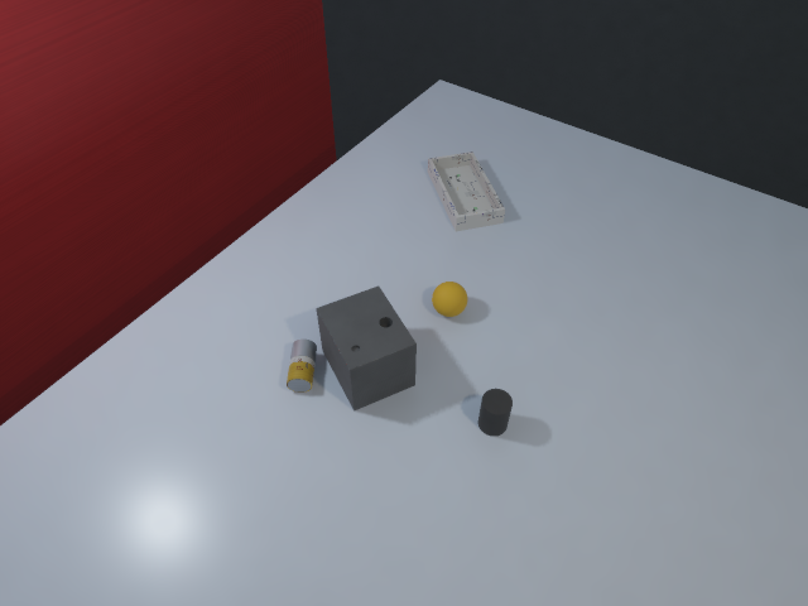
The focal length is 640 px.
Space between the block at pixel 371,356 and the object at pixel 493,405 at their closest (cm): 7.3
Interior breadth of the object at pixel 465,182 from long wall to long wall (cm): 5.6
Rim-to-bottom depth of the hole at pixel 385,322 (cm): 1.0
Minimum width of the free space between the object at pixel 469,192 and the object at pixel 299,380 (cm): 25.1
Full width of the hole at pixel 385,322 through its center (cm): 1.3
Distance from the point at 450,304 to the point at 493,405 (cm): 13.9
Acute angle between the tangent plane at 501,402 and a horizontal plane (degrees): 0
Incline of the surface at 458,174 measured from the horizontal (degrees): 0
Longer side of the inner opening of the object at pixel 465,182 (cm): 12.0
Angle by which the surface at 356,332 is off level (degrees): 0
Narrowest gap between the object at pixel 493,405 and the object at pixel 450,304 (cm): 11.7
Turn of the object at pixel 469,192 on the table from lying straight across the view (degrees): 75
